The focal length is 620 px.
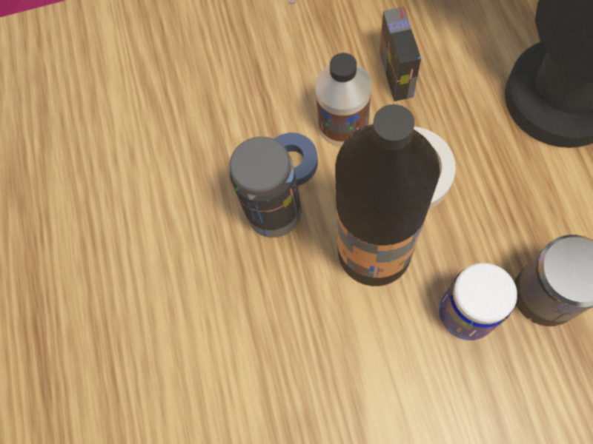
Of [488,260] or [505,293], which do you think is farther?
[488,260]

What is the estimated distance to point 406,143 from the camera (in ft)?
1.494

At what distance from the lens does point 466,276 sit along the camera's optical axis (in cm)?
61.5

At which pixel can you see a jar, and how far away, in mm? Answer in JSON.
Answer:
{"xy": [477, 301], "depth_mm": 606}

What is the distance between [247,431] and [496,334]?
29.8cm

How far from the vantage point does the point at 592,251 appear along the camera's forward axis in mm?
608

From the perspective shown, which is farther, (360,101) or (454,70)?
(454,70)

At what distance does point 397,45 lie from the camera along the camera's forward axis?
0.733 meters

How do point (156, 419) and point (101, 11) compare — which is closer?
point (156, 419)

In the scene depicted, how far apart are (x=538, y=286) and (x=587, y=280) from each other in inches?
1.77

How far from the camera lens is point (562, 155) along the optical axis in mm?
764

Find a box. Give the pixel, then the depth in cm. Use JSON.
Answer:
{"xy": [399, 53], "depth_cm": 72.9}

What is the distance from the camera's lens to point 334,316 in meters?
0.716

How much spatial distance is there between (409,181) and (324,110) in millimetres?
262

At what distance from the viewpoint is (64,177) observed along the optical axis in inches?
31.66

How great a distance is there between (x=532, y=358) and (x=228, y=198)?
40.2 cm

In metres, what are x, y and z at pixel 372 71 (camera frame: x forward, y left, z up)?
(0.825, -0.102, 0.202)

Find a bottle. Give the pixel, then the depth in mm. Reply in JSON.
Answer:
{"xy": [342, 98], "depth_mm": 695}

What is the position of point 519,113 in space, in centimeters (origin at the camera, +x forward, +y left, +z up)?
(75.8, -27.4, 13.3)

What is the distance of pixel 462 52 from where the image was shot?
825 millimetres
